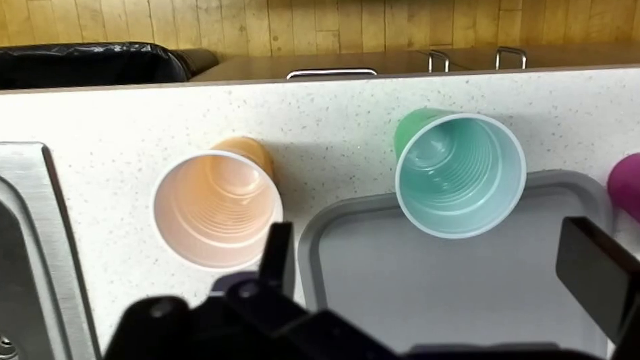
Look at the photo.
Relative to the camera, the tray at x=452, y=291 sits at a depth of four hundred ninety-eight millimetres.
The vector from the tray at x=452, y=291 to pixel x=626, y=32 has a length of one thousand one hundred seventy-one millimetres.
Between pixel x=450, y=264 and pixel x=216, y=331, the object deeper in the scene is pixel x=450, y=264.
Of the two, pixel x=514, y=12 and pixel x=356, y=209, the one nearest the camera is pixel x=356, y=209.
